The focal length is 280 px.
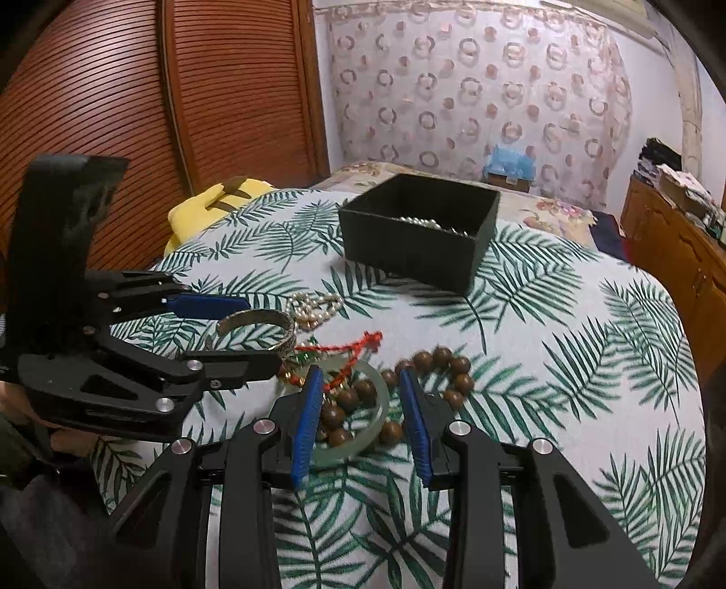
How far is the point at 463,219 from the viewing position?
298 millimetres

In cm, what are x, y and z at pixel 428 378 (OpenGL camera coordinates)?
(4.3, -4.8, -17.5)

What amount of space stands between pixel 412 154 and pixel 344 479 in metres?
2.266

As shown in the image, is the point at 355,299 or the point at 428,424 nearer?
the point at 428,424

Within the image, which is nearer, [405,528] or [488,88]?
[405,528]

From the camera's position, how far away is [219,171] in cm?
85.5

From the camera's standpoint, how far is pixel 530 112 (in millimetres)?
1327

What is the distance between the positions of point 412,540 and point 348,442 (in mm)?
65

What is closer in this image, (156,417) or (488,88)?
(156,417)

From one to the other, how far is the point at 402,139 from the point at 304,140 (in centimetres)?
103.6

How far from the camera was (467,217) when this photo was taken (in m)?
0.293

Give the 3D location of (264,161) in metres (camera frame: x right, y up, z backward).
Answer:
(-0.418, 0.623, -1.034)

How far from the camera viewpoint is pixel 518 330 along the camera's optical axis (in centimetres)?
19.4

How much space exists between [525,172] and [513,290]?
1.911 metres

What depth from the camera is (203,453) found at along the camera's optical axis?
0.060 metres

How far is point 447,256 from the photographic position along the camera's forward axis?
21.1 cm

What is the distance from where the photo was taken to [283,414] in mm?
81

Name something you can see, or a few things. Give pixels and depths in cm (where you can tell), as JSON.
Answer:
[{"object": "wooden beads", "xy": [453, 362], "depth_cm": 17.0}, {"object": "jade ring", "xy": [383, 397]}]
